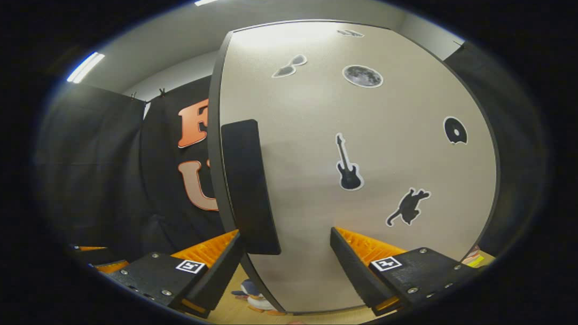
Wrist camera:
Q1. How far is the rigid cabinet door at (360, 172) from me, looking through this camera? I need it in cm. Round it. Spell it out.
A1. fourteen centimetres

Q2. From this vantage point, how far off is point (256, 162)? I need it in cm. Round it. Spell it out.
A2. thirteen centimetres

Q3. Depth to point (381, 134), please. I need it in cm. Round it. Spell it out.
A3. fourteen centimetres

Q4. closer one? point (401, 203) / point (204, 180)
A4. point (401, 203)

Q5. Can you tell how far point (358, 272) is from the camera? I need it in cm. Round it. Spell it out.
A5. seven centimetres

